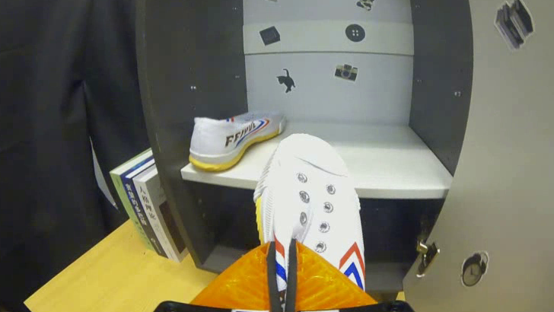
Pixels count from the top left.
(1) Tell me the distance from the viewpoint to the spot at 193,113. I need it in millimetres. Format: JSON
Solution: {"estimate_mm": 322}
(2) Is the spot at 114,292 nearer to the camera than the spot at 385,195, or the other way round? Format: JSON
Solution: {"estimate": "spot at 385,195"}
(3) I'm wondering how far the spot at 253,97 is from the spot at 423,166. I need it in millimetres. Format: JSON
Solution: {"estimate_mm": 358}
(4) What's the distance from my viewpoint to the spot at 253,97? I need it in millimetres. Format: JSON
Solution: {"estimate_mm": 500}
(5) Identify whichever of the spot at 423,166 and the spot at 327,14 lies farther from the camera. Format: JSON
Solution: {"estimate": "spot at 327,14"}
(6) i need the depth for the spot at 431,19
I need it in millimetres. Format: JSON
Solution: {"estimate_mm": 272}
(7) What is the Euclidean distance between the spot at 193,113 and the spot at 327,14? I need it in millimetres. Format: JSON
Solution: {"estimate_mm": 331}
